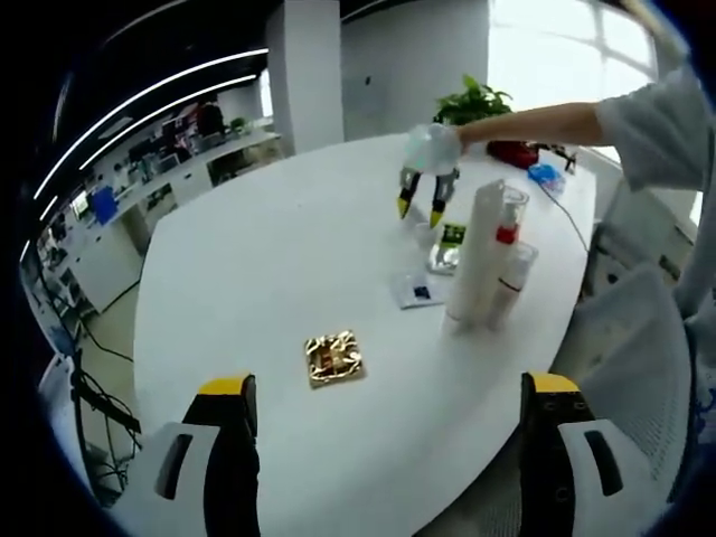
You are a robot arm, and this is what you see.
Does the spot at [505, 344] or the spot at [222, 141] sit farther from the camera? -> The spot at [222, 141].
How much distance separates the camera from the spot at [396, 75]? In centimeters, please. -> 202.7 centimetres.
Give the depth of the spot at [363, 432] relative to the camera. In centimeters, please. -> 19.7 centimetres.
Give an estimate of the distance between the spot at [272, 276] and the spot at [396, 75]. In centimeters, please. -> 288.8 centimetres.
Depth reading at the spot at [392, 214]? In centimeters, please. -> 49.3 centimetres.
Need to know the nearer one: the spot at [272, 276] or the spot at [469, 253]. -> The spot at [469, 253].
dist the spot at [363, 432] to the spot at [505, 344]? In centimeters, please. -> 19.7 centimetres.
